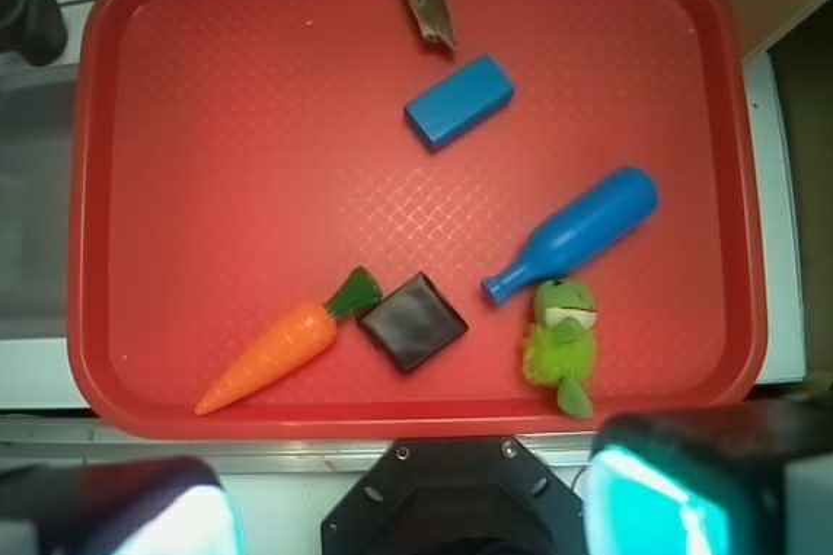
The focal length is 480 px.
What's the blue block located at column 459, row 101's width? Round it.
That'd be about 3 centimetres.
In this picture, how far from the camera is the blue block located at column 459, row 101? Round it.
The camera is 28 centimetres from the blue block located at column 459, row 101.
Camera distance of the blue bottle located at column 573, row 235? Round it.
About 26 centimetres from the camera.
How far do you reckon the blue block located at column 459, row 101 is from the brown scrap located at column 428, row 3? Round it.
It's about 7 centimetres.
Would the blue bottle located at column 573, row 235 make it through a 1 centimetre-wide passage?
No
